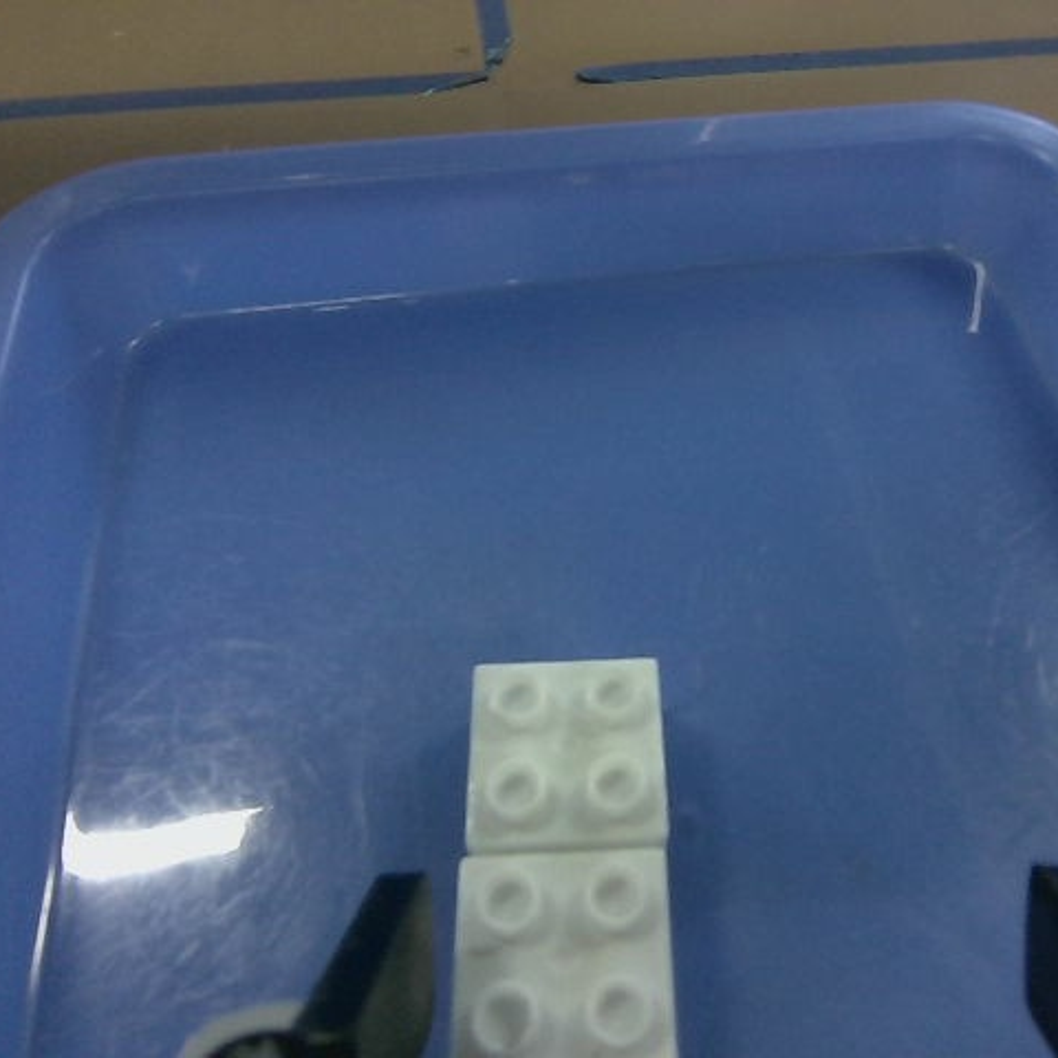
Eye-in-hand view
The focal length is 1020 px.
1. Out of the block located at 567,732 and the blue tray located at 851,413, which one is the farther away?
the blue tray
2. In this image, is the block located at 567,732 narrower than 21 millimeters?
no
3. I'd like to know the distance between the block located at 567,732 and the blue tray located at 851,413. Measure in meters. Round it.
0.11 meters
